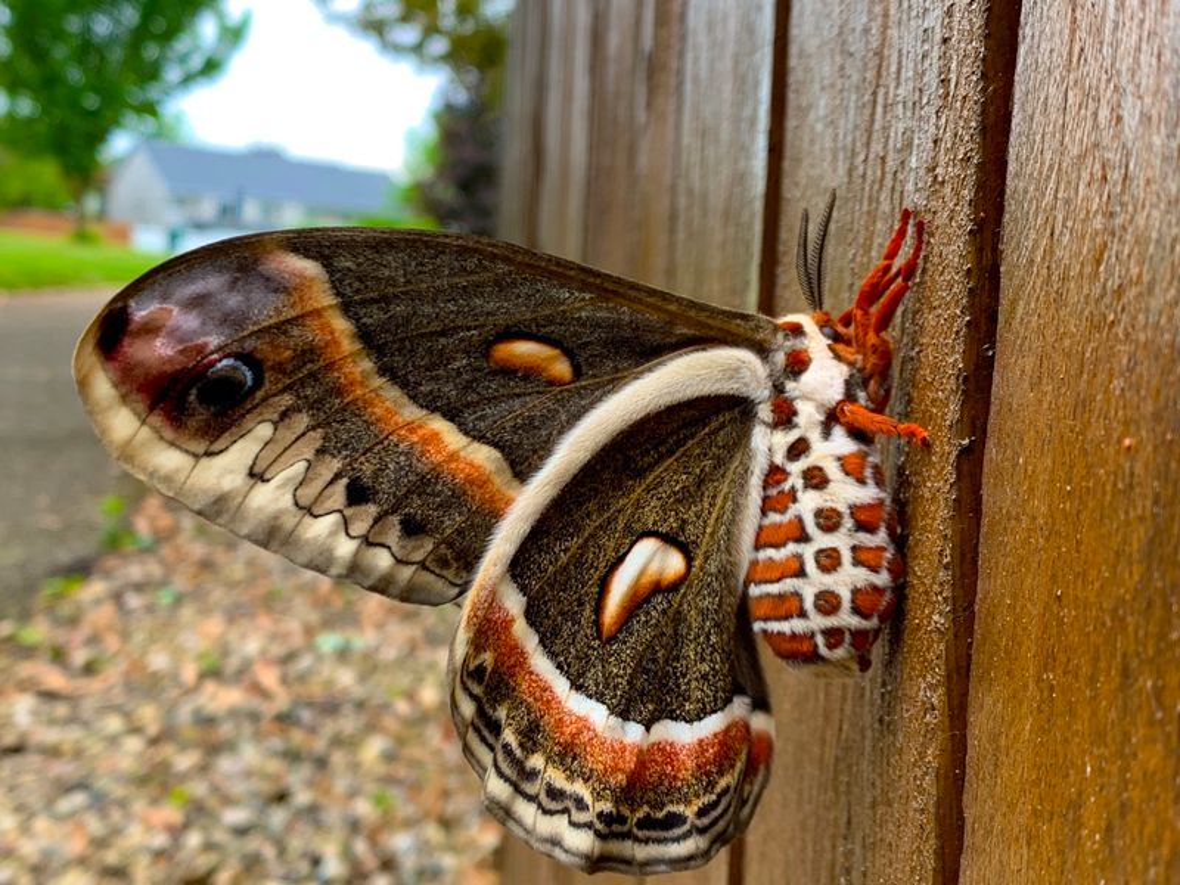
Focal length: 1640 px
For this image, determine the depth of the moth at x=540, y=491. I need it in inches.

about 6.1 inches

